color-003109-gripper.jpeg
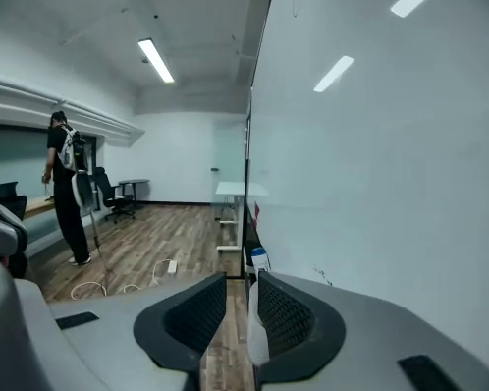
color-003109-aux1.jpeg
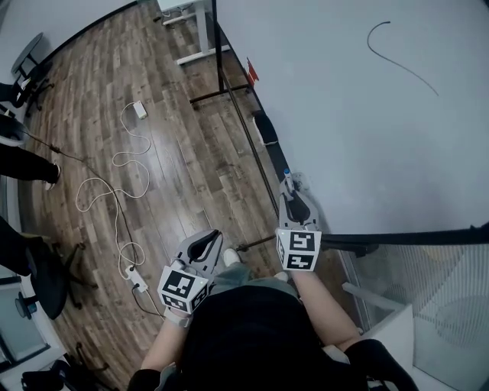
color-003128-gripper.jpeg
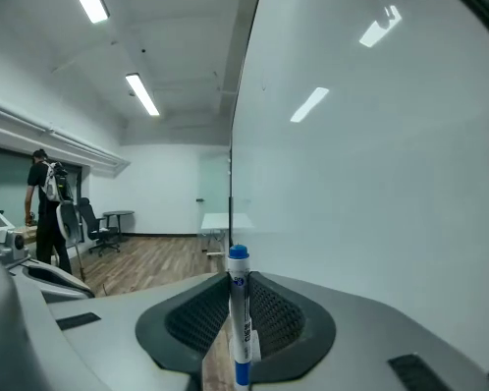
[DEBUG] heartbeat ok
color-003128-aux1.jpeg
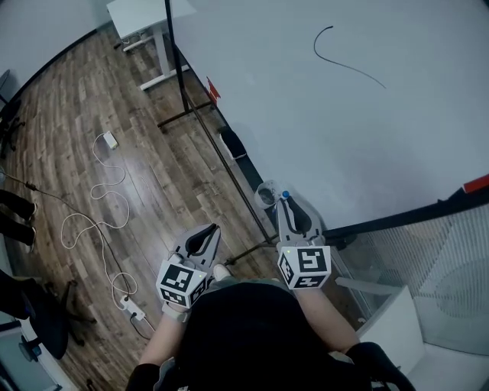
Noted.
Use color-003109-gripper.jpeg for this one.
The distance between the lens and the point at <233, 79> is 11 feet.
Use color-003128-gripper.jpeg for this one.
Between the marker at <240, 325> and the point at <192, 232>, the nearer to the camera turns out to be the marker at <240, 325>.
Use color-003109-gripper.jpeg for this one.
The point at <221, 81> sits 11 feet from the camera.
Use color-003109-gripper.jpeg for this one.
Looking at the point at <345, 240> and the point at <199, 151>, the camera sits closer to the point at <345, 240>.
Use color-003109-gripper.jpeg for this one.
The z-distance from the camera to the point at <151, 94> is 10 feet.
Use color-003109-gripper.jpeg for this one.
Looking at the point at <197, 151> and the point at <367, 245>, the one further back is the point at <197, 151>.
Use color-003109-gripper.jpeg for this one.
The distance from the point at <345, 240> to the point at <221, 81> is 15 feet.
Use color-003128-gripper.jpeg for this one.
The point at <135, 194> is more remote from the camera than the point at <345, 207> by 11 feet.
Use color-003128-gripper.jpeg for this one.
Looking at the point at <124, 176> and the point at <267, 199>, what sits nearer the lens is the point at <267, 199>.
